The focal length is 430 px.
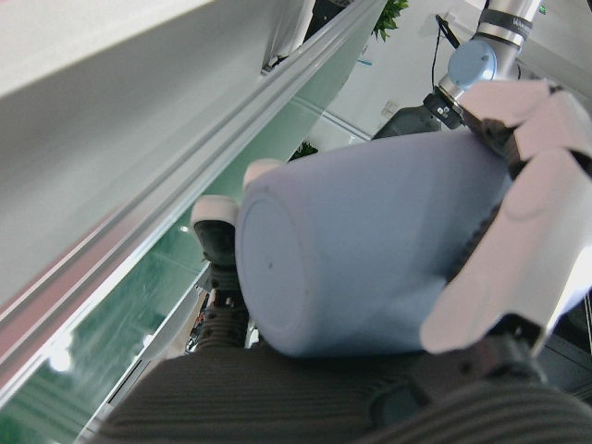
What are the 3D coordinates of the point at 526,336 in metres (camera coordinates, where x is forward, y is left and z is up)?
(0.067, -0.036, -0.017)

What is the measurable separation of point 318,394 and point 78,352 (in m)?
0.09

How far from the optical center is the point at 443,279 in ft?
0.26

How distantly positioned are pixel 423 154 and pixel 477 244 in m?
0.02

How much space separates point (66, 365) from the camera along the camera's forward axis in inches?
4.86

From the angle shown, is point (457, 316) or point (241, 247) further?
point (241, 247)

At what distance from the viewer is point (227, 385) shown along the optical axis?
68mm

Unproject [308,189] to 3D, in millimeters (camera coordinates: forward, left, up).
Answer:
(73, -2, 6)

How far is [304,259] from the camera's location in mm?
70

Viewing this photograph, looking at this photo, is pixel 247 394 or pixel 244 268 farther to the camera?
pixel 244 268

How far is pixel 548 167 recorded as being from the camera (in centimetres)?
7.3

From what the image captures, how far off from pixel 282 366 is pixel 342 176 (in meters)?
0.03

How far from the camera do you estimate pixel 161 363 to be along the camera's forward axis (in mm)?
79

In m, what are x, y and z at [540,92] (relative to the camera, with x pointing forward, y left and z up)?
(0.084, -0.048, 0.026)

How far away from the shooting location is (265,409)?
6.1 cm

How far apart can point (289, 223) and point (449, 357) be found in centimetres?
3.4

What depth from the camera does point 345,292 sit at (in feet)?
0.23

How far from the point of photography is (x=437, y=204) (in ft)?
0.25
